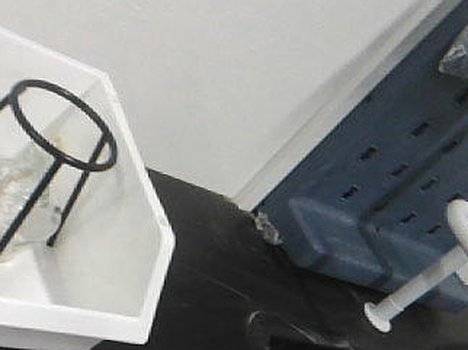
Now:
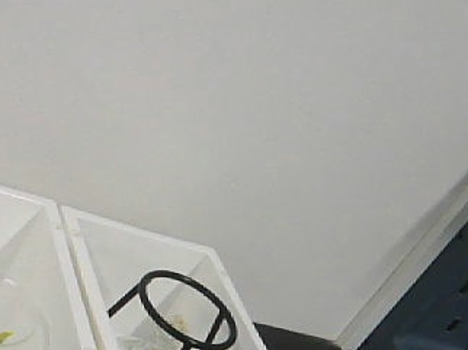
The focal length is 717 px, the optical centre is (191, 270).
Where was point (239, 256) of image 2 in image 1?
[138, 91]
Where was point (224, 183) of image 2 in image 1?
[127, 3]
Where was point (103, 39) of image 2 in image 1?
out of view
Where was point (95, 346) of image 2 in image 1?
out of view
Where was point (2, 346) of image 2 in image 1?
out of view
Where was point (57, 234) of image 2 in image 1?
out of view
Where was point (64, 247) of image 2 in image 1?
out of view
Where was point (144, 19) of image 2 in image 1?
out of view
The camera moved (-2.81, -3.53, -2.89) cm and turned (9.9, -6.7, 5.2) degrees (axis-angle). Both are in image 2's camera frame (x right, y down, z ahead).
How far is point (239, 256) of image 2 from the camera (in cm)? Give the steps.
Match in image 1: (138, 91)
Lens distortion: small
Corrected for the turn = (138, 91) rotated by (-9.9, 6.7, -5.2) degrees = (212, 220)
Shift in y = 220 - 256 = -36 px
Pixels from centre = 220 - 270 = -50 px
Depth = (focal length × move down - pixels from centre × move ahead) / shift = (717 × (-3.53) - (-50) × (-2.89)) / (-36) = (-2531.01 - 144.5) / (-36) = -2675.51 / (-36) = 74.3 cm
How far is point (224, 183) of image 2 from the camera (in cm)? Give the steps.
Match in image 1: (127, 3)
Lens distortion: small
Corrected for the turn = (127, 3) rotated by (-9.9, 6.7, -5.2) degrees = (195, 140)
Shift in y = 140 - 183 = -43 px
Pixels from centre = 140 - 270 = -130 px
Depth = (focal length × move down - pixels from centre × move ahead) / shift = (717 × (-3.53) - (-130) × (-2.89)) / (-43) = (-2531.01 - 375.7) / (-43) = -2906.71 / (-43) = 67.6 cm
